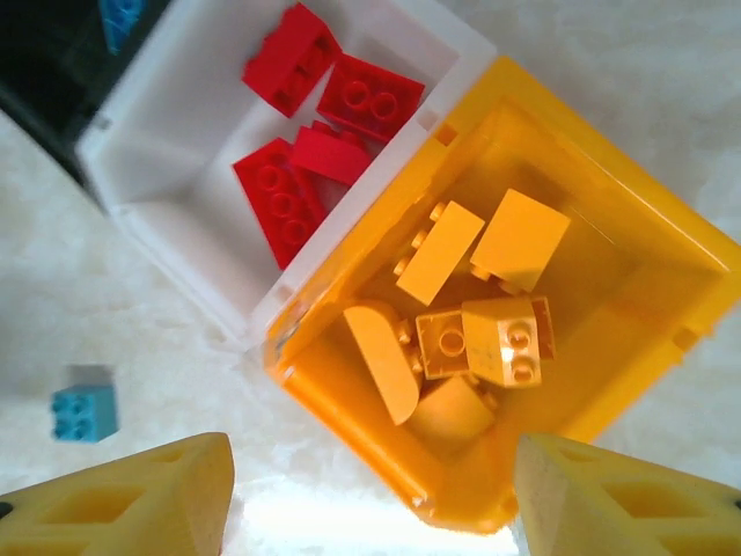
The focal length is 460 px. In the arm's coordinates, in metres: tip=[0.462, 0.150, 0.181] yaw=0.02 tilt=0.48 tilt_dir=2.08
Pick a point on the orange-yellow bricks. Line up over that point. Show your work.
Orange-yellow bricks: at (486, 336)
Spot straight below the gripper: (438, 344)
Error right in the image ≈ 0.024 m
Error up in the image ≈ 0.009 m
Image right, in the arm's axes = (cos(yaw), sin(yaw)) = (cos(0.02), sin(0.02)) = (1.000, 0.020)
Image up, in the arm's axes = (-sin(yaw), cos(yaw)) = (-0.020, 1.000)
Move = error right × image right + error up × image up = 0.024 × (1.000, 0.020) + 0.009 × (-0.020, 1.000) = (0.024, 0.009) m
Target = tip + move = (0.462, 0.150) + (0.024, 0.009) = (0.486, 0.159) m
Distance to move = √(0.024² + 0.009²) = 0.026 m
Lined up before the move (within 0.02 m)? 0.026 ≥ 0.02, so no
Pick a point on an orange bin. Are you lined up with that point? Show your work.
Orange bin: at (632, 272)
Spot straight below the gripper: (438, 344)
Error right in the image ≈ 0.096 m
Error up in the image ≈ 0.036 m
Image right, in the arm's axes = (cos(yaw), sin(yaw)) = (cos(0.02), sin(0.02)) = (1.000, 0.020)
Image up, in the arm's axes = (-sin(yaw), cos(yaw)) = (-0.020, 1.000)
Move = error right × image right + error up × image up = 0.096 × (1.000, 0.020) + 0.036 × (-0.020, 1.000) = (0.095, 0.038) m
Target = tip + move = (0.462, 0.150) + (0.095, 0.038) = (0.557, 0.188) m
Distance to move = √(0.095² + 0.038²) = 0.102 m
Lined up (within 0.02 m)? 0.102 ≥ 0.02, so no
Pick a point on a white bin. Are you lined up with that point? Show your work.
White bin: at (174, 156)
Spot straight below the gripper: (438, 344)
Error right in the image ≈ -0.139 m
Error up in the image ≈ 0.099 m
Image right, in the arm's axes = (cos(yaw), sin(yaw)) = (cos(0.02), sin(0.02)) = (1.000, 0.020)
Image up, in the arm's axes = (-sin(yaw), cos(yaw)) = (-0.020, 1.000)
Move = error right × image right + error up × image up = -0.139 × (1.000, 0.020) + 0.099 × (-0.020, 1.000) = (-0.141, 0.096) m
Target = tip + move = (0.462, 0.150) + (-0.141, 0.096) = (0.321, 0.246) m
Distance to move = √((-0.141)² + 0.096²) = 0.171 m
Lined up (within 0.02 m)? 0.171 ≥ 0.02, so no
